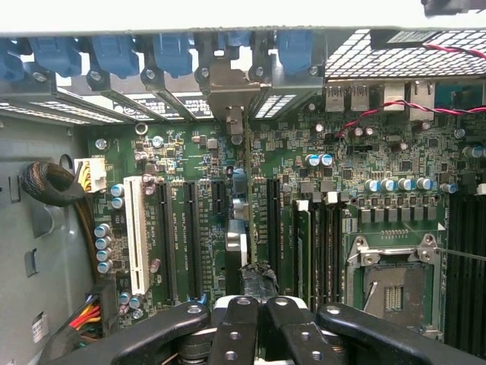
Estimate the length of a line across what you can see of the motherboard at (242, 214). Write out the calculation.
True span: about 27.3 cm
Opposite edges: (95, 209), (447, 222)
Span in pixels = sqrt((447 - 95)^2 + (222 - 209)^2) = 352 px
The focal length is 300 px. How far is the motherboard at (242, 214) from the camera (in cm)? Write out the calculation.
Distance from the camera = focal length * true span / span in pixels = 300 * 27.3 / 352 = 23.3 cm
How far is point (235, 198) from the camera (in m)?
0.171
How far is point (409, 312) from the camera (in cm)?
23.9
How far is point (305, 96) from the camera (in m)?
0.134
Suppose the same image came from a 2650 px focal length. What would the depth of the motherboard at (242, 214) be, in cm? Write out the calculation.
Distance from the camera = focal length * true span / span in pixels = 2650 * 27.3 / 352 = 205.5 cm
